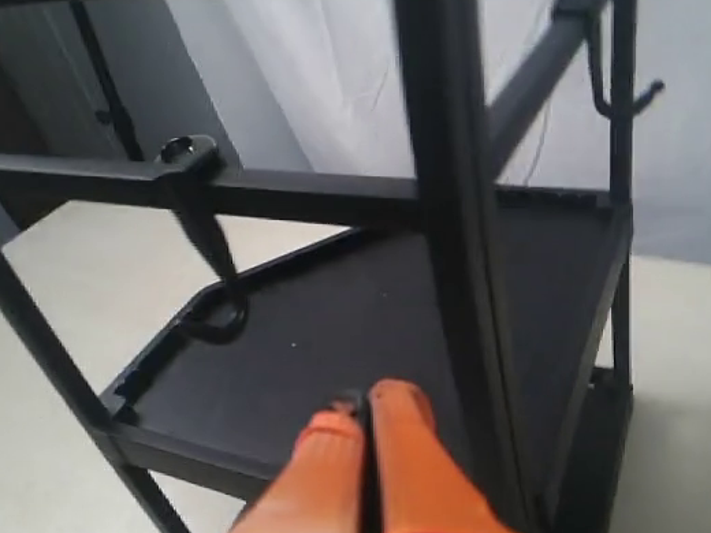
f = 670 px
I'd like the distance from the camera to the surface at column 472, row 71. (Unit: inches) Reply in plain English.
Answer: In this image, the depth of the surface at column 472, row 71 is roughly 5.4 in.
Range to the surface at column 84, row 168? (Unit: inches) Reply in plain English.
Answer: The camera sees the surface at column 84, row 168 at a depth of 8.5 in.
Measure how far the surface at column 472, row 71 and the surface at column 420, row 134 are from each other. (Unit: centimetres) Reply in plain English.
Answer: The real-world distance between the surface at column 472, row 71 and the surface at column 420, row 134 is approximately 1.6 cm.
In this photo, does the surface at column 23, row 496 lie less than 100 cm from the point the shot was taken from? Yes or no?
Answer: yes
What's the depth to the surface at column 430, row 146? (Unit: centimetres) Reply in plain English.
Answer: In camera coordinates, the surface at column 430, row 146 has a depth of 14.3 cm.
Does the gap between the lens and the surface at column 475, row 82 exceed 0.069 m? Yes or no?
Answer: yes
